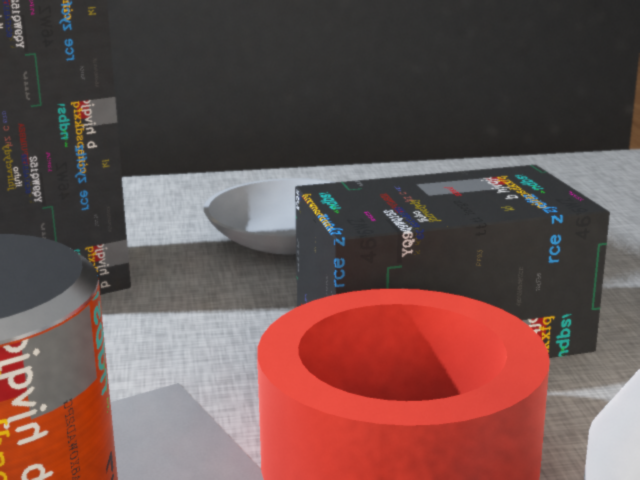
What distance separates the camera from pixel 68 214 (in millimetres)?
510

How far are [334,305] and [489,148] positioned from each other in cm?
44.7

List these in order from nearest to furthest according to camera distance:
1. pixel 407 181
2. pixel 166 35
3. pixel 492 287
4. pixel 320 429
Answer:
1. pixel 320 429
2. pixel 492 287
3. pixel 407 181
4. pixel 166 35

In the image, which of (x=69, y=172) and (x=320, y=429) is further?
(x=69, y=172)

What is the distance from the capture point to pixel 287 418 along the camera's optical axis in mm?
342

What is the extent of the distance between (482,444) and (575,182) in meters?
0.409

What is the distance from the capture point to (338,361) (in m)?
0.406

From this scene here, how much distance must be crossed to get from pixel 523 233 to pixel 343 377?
0.101 metres

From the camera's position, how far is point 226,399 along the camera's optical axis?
432 mm

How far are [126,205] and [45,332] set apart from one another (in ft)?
1.361

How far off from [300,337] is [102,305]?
0.583 feet

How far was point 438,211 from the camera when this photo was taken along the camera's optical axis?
44.4cm

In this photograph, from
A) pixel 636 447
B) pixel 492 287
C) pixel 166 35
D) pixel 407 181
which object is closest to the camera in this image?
pixel 636 447

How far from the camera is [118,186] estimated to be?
51.9cm

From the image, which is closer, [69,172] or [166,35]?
[69,172]

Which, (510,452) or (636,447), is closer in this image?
(636,447)

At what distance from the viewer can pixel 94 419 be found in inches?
11.15

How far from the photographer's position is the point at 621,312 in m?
0.509

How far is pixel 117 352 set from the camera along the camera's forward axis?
1.553 feet

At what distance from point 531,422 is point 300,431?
7.9cm

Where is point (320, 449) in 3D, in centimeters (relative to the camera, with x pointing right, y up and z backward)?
(0.0, -6.9, -33.5)

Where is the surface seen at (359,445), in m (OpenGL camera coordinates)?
(0.013, -0.067, -0.327)

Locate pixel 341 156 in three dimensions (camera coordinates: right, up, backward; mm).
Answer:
(17, 66, -803)
